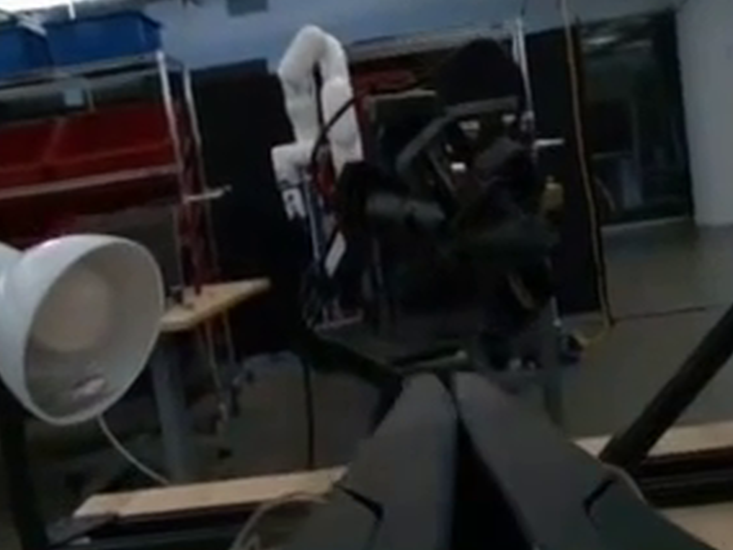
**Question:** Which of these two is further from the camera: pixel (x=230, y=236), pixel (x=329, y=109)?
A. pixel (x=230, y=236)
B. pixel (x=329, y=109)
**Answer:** A

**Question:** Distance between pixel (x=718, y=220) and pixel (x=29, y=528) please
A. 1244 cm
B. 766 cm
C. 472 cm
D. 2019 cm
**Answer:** C

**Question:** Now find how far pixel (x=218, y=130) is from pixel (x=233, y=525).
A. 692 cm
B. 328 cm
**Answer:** B

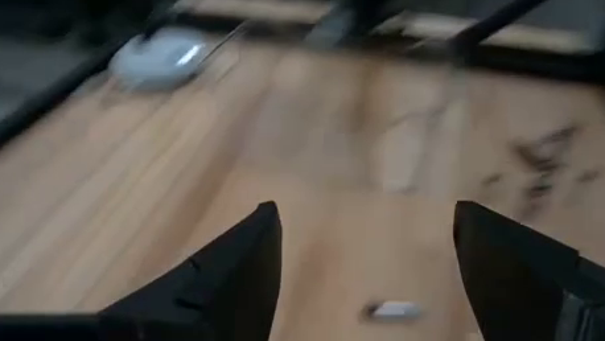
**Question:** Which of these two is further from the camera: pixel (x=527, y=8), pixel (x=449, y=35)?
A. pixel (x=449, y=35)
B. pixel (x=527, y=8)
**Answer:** A

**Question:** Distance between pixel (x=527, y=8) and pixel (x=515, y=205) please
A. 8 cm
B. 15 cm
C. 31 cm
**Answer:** C

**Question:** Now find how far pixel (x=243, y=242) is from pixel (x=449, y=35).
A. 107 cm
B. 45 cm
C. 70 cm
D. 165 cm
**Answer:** C

